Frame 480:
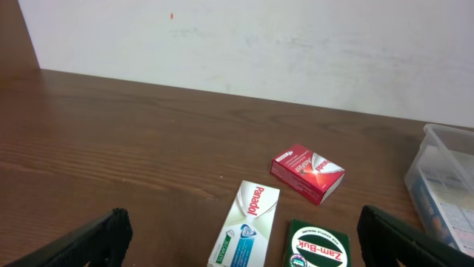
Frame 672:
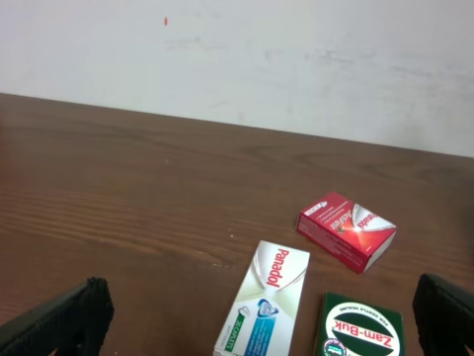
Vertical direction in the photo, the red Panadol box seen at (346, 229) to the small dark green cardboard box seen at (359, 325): down.
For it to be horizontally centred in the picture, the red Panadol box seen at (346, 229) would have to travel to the left.
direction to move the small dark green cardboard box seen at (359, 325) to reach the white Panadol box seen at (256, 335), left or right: left
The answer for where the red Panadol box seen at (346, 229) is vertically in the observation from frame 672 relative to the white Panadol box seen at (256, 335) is up.
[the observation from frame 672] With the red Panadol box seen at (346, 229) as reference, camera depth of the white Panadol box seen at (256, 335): closer.
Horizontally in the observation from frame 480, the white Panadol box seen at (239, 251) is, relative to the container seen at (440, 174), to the left.
